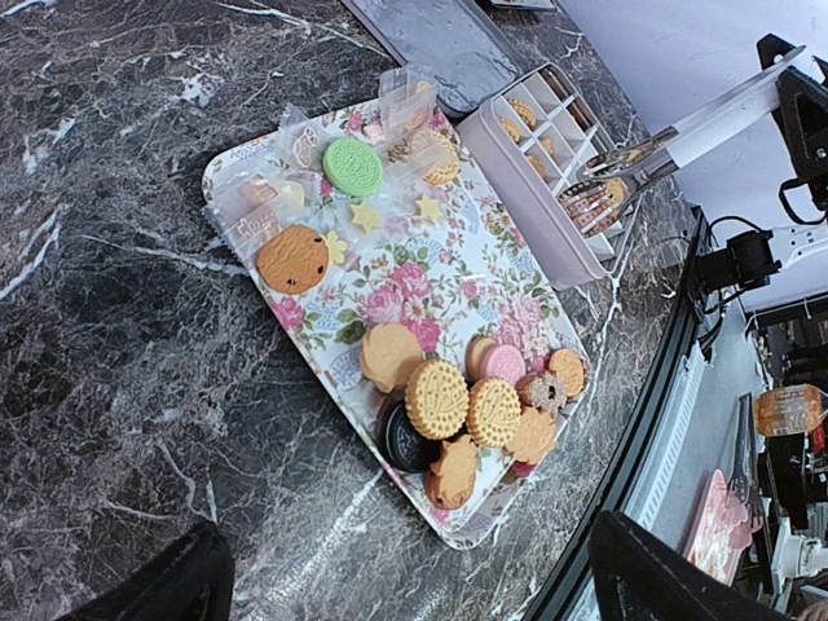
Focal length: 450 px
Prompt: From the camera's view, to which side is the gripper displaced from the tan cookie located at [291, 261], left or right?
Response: right

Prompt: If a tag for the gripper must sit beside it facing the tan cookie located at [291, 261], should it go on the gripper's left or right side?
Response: left

